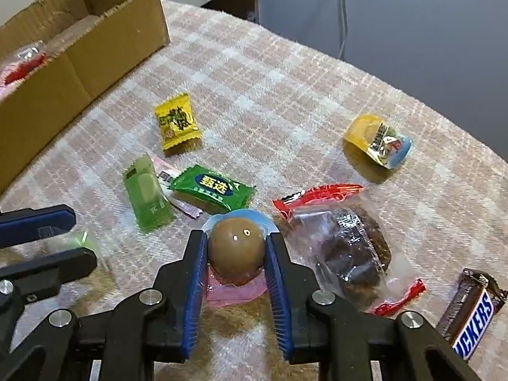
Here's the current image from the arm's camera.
(1) The small packaged snack at <172, 113> from the cardboard box at <129, 31>, distance (centimeters)?
Solution: In the real scene, the small packaged snack at <172, 113> and the cardboard box at <129, 31> are separated by 8.6 centimeters, point to point.
(2) How far into the scene is the cardboard box at <129, 31>, counting from the camera (centimeters)?
Solution: The camera sees the cardboard box at <129, 31> at a depth of 21.6 centimeters.
(3) Before I do anything, I need to know how wide the small packaged snack at <172, 113> is. I need it in centimeters.
Solution: The true width of the small packaged snack at <172, 113> is 2.4 centimeters.
